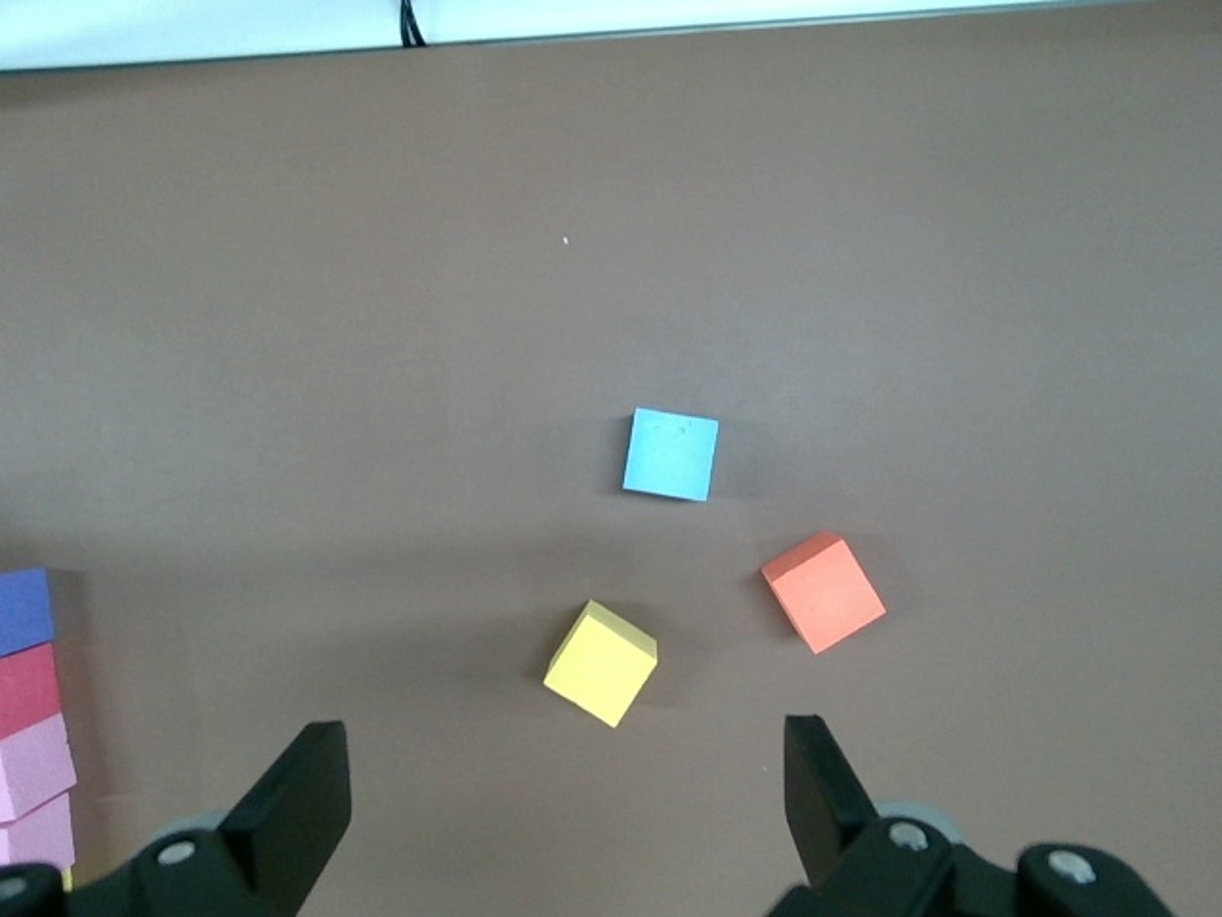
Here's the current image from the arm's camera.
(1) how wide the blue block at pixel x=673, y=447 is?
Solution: 6.2cm
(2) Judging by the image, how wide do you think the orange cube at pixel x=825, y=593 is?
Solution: 6.4cm
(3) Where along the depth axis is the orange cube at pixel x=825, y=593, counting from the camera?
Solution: 53.9cm
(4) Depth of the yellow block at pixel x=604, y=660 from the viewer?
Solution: 53.4cm
